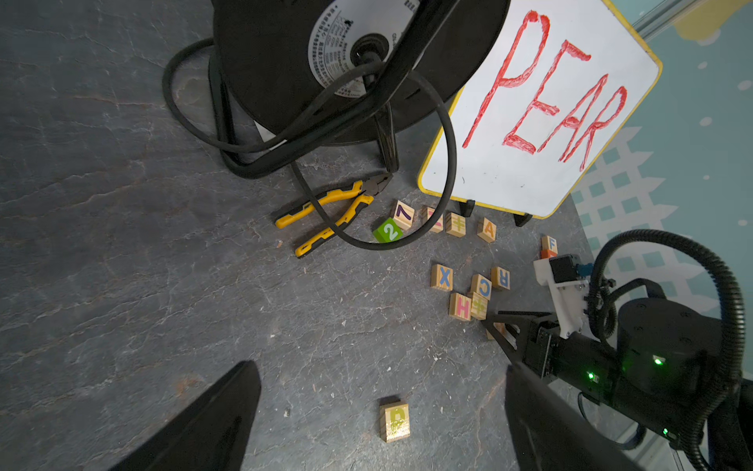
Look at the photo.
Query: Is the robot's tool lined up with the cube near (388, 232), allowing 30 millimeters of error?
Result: nope
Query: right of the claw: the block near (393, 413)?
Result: yep
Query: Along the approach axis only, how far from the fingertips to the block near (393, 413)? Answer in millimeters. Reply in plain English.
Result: The along-axis distance from the fingertips to the block near (393, 413) works out to 107 millimeters.
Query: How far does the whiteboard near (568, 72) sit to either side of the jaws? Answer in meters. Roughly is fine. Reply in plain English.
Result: I need to move sideways to line up with the whiteboard near (568, 72), and the move is 0.25 meters right.
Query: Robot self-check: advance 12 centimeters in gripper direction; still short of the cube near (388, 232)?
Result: yep
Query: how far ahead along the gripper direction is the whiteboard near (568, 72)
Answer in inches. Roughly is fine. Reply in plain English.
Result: The fingertips would come level with the whiteboard near (568, 72) after a forward move of 13 inches.
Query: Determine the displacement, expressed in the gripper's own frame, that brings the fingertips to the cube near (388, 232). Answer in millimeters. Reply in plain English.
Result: Using the gripper's own axes, the move from the fingertips to the cube near (388, 232) is 11 millimeters right, 75 millimeters down and 248 millimeters forward.
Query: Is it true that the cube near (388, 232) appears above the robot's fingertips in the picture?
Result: Yep.
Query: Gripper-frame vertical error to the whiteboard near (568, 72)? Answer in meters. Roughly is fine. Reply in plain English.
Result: The TCP, moving up or down in the gripper's frame to center on the whiteboard near (568, 72), needs to go 0.10 meters up.
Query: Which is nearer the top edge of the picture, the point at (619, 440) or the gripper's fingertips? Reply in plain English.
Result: The gripper's fingertips are nearer the top of the picture than the point at (619, 440).
